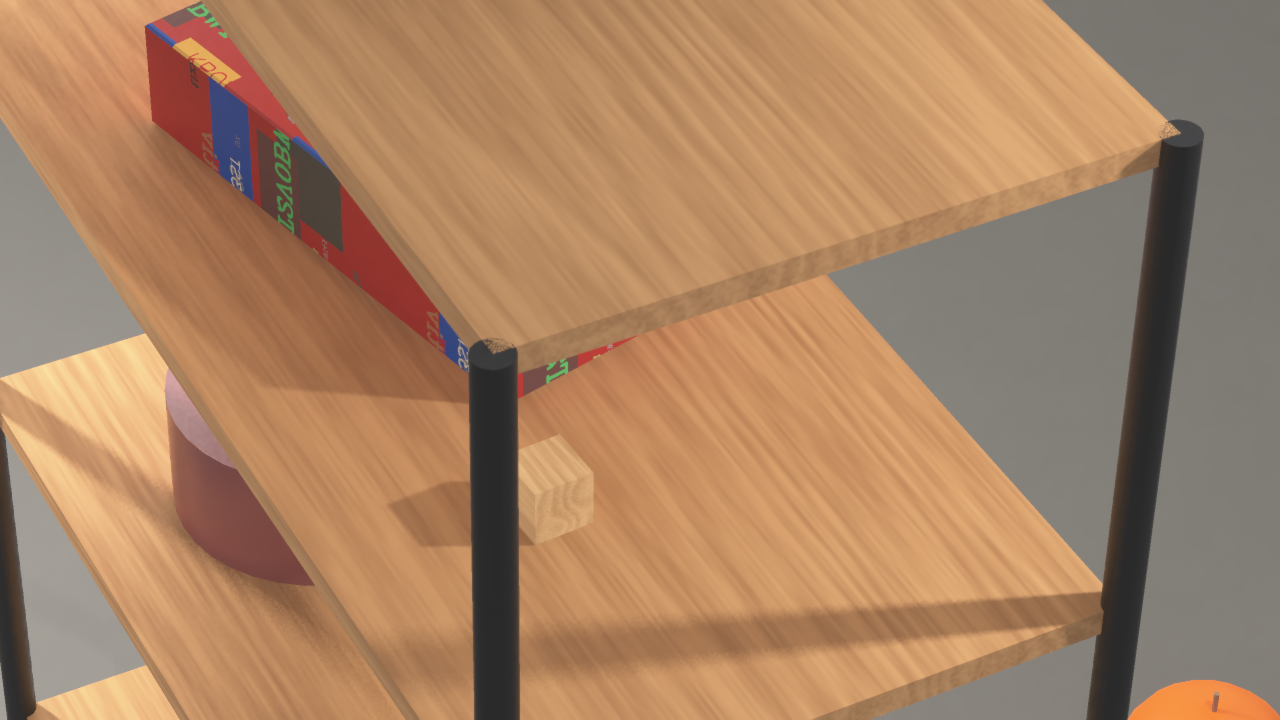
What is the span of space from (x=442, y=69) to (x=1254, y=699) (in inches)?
31.24

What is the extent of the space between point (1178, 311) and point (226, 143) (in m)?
0.351

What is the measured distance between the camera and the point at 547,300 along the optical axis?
974 millimetres

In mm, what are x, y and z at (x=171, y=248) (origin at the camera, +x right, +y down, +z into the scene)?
(-148, -35, 1257)

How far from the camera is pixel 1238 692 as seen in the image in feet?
5.702

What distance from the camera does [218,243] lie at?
1.260 meters

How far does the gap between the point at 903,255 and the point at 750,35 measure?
1.031 m

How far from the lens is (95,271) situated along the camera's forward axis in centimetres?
206.6

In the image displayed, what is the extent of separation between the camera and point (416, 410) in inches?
47.19

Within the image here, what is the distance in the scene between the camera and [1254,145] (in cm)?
216.5

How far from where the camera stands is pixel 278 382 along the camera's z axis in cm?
120.8

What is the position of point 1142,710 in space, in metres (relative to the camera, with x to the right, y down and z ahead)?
(0.220, 0.153, 1.741)

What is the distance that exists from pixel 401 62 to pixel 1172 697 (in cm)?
78.0

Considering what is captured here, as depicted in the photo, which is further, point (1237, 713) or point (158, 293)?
point (1237, 713)

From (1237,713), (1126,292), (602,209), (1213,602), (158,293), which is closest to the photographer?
(602,209)

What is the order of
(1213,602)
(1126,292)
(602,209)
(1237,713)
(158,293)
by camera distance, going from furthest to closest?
1. (1126,292)
2. (1213,602)
3. (1237,713)
4. (158,293)
5. (602,209)

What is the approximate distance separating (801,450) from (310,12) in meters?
0.218

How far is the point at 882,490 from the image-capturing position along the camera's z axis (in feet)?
3.852

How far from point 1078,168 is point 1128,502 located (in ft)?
0.412

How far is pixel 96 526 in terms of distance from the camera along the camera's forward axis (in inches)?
55.32

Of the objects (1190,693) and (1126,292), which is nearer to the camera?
(1190,693)

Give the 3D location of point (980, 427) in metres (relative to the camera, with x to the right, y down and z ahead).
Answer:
(0.169, 0.034, 1.981)
